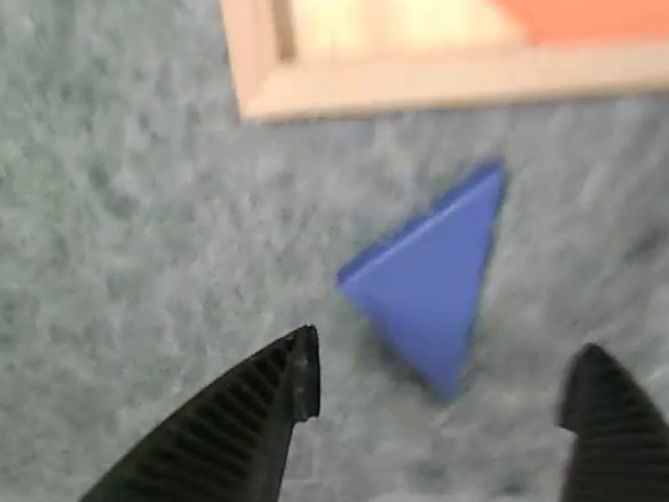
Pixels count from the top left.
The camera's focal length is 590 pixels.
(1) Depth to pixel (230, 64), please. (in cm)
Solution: Around 13.1 centimeters.
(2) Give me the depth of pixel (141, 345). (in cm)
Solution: Pixel (141, 345) sits about 16.2 centimeters away.
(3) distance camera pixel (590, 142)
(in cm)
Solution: That's 14.5 centimeters.
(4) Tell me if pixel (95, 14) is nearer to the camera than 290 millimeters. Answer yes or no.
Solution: yes
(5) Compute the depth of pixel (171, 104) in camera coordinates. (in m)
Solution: It's 0.135 meters away.
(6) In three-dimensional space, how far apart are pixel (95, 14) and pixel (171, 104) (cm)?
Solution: That's roughly 2.3 centimeters.
